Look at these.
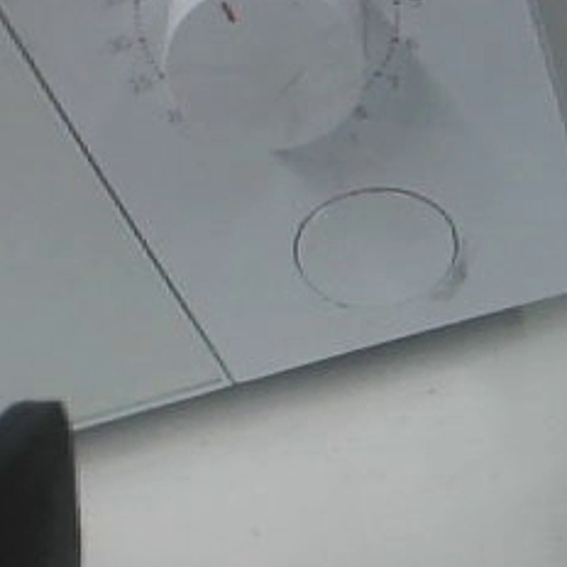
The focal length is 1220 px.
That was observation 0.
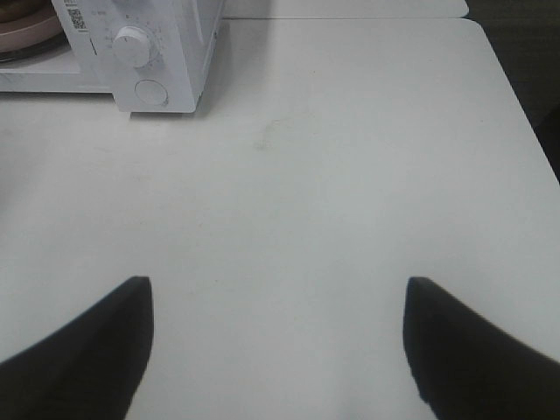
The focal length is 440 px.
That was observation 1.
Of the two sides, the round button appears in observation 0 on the right.
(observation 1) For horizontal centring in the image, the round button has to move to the right.
